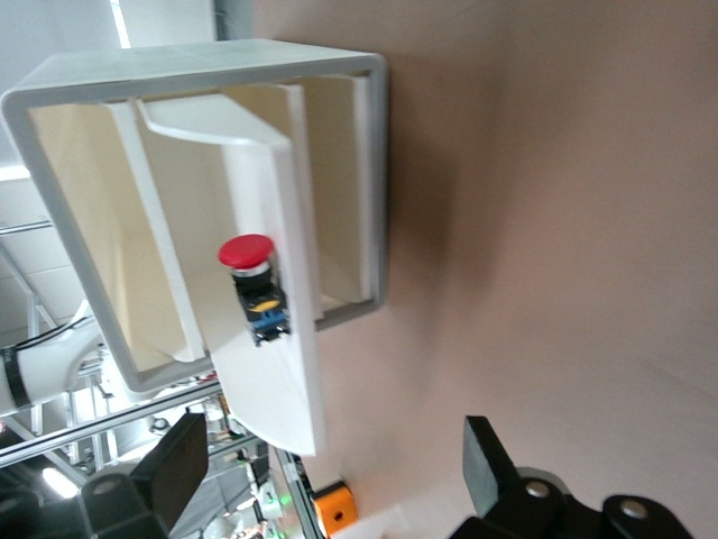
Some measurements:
camera proximity the drawer near (279, 158) vs the button near (256, 286):
drawer
camera depth of the point at (579, 282) (cm):
26.3
depth reading for the point at (394, 47) (cm):
37.5
the button near (256, 286) → the drawer near (279, 158) length (cm):
10.8
Euclidean the point at (610, 88)–the point at (462, 134) (cm):
11.9
depth to the point at (462, 134) (cm):
32.4
